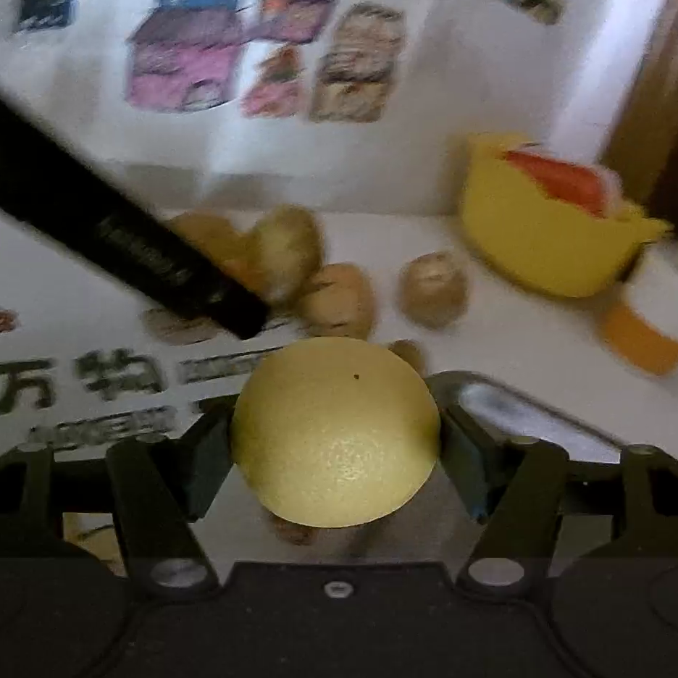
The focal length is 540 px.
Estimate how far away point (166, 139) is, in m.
0.346
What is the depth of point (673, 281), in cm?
36.9
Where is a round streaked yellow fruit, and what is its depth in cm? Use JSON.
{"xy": [334, 422], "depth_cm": 11.8}
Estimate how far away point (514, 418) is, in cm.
29.6
